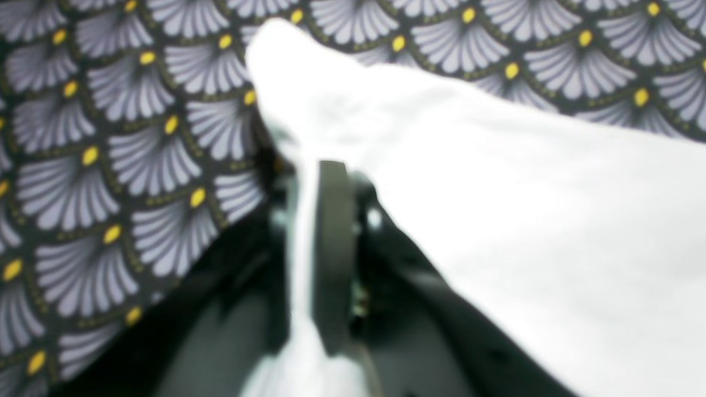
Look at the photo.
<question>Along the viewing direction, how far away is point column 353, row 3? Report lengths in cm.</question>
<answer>15.7</answer>
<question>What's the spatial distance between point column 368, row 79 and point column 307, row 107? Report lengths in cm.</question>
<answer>2.2</answer>
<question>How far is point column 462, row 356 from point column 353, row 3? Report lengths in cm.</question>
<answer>13.6</answer>
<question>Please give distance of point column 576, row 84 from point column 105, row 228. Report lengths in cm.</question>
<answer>15.7</answer>
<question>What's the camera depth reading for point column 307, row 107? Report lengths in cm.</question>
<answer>12.2</answer>
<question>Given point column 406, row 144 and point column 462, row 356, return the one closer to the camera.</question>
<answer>point column 462, row 356</answer>
